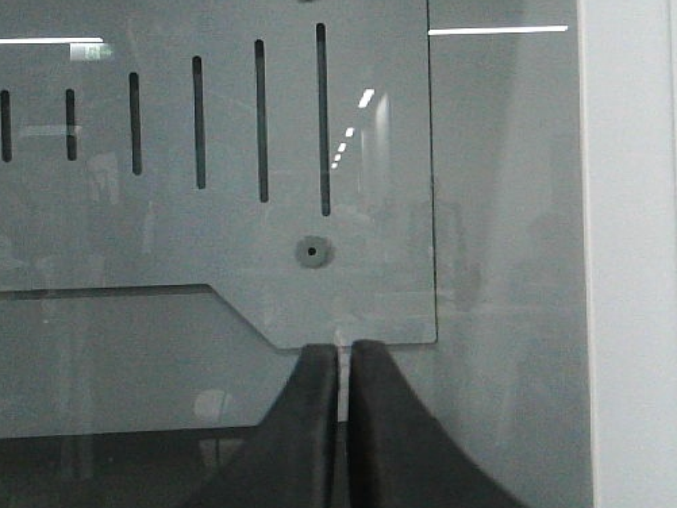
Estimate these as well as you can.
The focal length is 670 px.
<question>What's the camera-distance offset of the spot at pixel (383, 318) beyond the spot at pixel (384, 505)? Report lengths in cm. Round it.</question>
<answer>99cm</answer>
<question>Let me know the depth of the white frame post seen at (666, 247). Report lengths in cm. Round it.</question>
<answer>32cm</answer>
<question>How far from the camera would you say the spot at pixel (406, 373) is? Report lengths in cm. Round it.</question>
<answer>104cm</answer>
